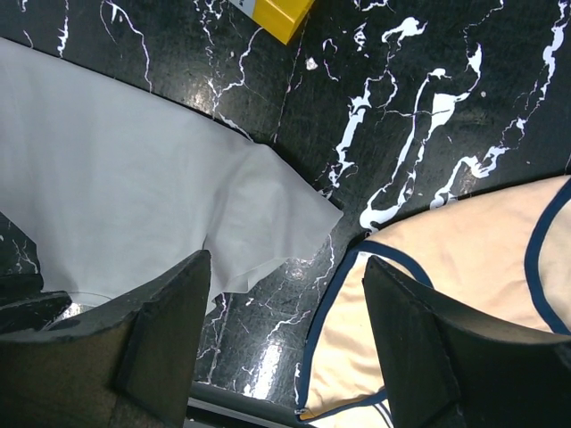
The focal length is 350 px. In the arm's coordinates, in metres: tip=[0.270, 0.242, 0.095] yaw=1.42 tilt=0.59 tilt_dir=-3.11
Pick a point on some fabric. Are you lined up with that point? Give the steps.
Fabric: pixel (121, 182)
Where the gripper would land: (301, 210)
Error right in the picture: about -0.121 m
Error up in the picture: about 0.018 m
Picture right, in the arm's axes = (cos(yaw), sin(yaw)) = (cos(1.42), sin(1.42)) = (0.150, 0.989)
Picture up, in the arm's axes = (-sin(yaw), cos(yaw)) = (-0.989, 0.150)
Move = error right * picture right + error up * picture up = -0.121 * (0.150, 0.989) + 0.018 * (-0.989, 0.150) = (-0.036, -0.117) m
Target = tip + move = (0.270, 0.242) + (-0.036, -0.117) = (0.234, 0.125) m
Length of the move = sqrt((-0.036)^2 + (-0.117)^2) = 0.122 m
Lined up (within 0.02 m)? 0.122 >= 0.02, so no
